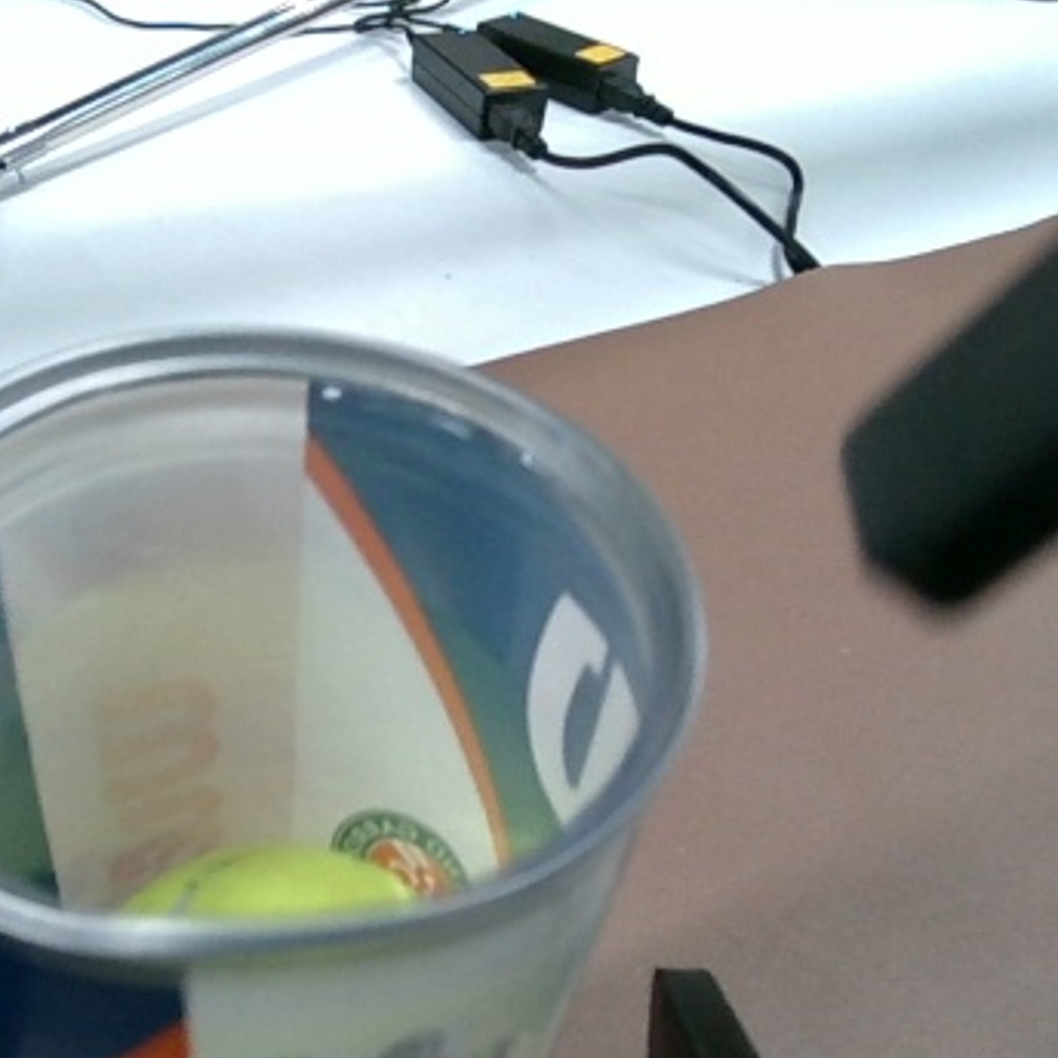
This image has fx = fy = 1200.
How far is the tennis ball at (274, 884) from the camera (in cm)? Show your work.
Actual span ≈ 3.8 cm
Edge pixels: (149, 884), (407, 884)
Apparent span = 407 - 149 = 258 px
Depth = focal length · actual span / apparent span = 1200 · 3.8 / 258 = 17.7 cm
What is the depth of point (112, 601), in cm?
14.8
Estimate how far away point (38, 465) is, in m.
0.133
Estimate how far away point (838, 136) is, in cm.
73.7
